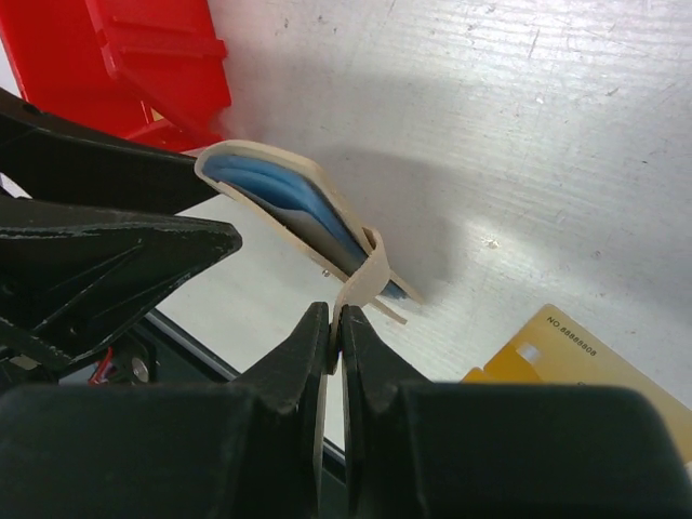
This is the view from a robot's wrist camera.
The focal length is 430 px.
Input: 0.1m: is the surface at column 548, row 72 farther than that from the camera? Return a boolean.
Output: True
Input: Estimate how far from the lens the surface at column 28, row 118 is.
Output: 16.5cm.
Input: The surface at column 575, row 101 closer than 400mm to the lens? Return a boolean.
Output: True
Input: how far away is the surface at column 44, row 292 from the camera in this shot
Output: 15.2cm.
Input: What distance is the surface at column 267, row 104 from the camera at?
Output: 25.8cm.
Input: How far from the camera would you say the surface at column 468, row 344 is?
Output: 22.6cm.
